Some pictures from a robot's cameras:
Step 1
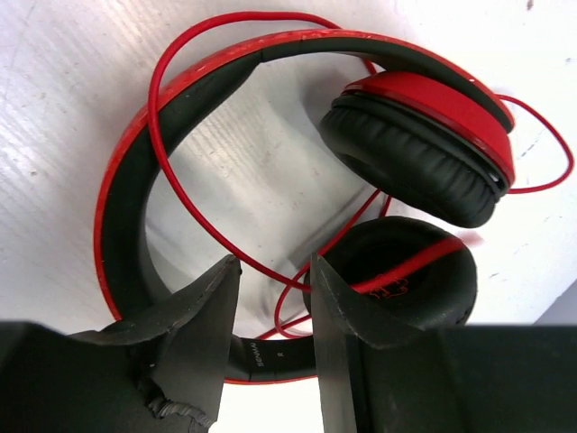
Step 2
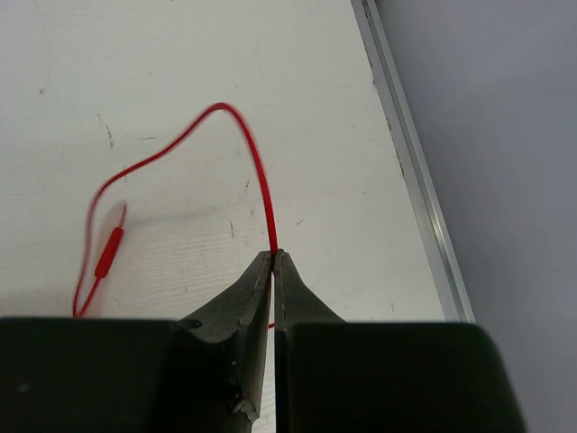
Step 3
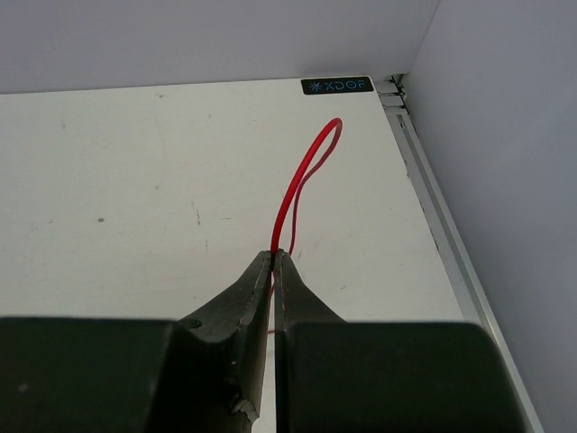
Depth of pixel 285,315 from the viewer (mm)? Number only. 80
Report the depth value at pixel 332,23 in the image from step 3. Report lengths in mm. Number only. 479
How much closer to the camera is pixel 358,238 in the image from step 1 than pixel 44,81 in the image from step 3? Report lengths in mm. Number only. 276
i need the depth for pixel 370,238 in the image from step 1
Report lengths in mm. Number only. 203
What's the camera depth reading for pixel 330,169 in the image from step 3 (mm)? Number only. 467
